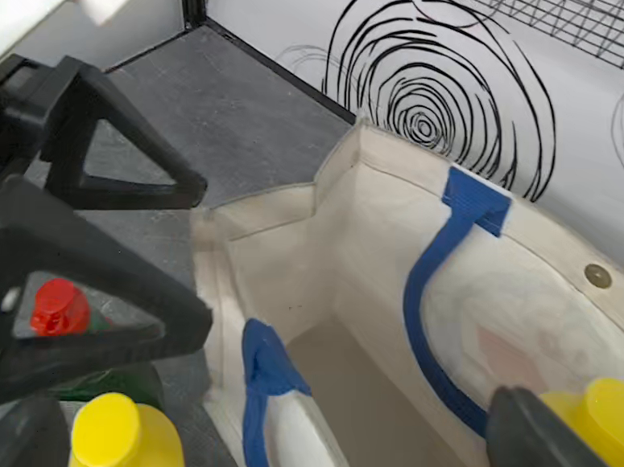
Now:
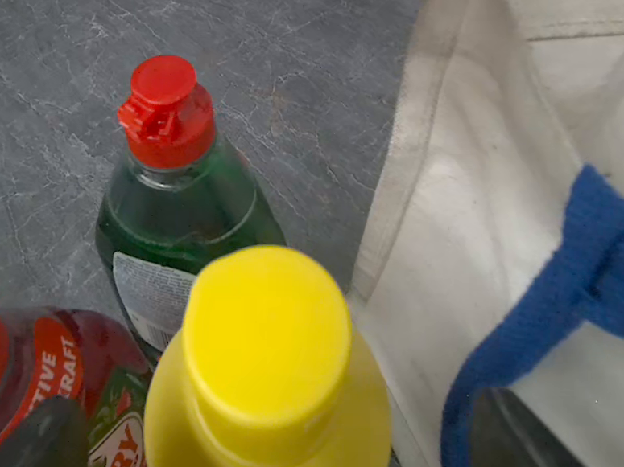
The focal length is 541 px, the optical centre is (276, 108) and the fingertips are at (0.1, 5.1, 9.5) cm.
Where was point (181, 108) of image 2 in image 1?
[66, 310]
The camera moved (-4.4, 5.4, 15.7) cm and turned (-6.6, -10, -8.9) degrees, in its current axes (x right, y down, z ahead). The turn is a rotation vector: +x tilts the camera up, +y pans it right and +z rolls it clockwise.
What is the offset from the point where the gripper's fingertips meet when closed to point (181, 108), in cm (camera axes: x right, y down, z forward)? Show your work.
Same point in image 1: (66, 310)
Lens distortion: small, but non-square pixels can throw off triangulation
Estimated depth ≈ 17.0 cm
Right of the camera = (x - centre x) * depth / focal length = (181 - 276) * 17.0 / 541 = -3.0 cm
Down from the camera = (y - centre y) * depth / focal length = (108 - 108) * 17.0 / 541 = 0.0 cm
From the fingertips = (right, down, depth) - fingertips = (-3.0, 0.0, 17.0) - (0.1, 5.1, 9.5) = (-3.1, -5.1, 7.5) cm
Is that point where the fingertips would close? no
